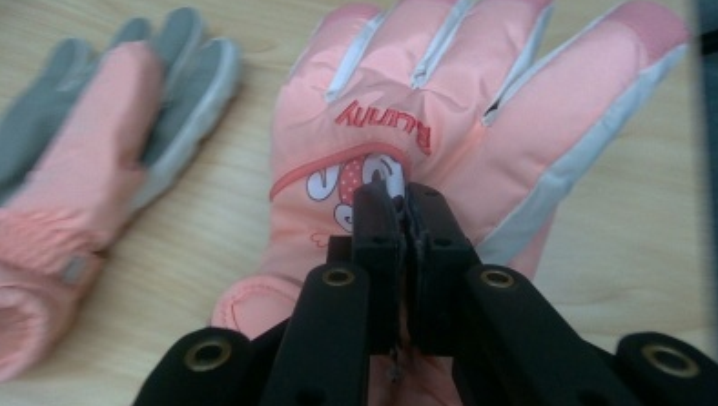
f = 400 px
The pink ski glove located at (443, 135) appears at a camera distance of 13.7 cm.
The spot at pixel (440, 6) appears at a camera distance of 16.7 cm.
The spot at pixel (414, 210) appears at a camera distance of 9.2 cm.
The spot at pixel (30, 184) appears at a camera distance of 17.9 cm.
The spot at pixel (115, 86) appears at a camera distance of 18.7 cm.
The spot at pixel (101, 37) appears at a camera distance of 26.9 cm.
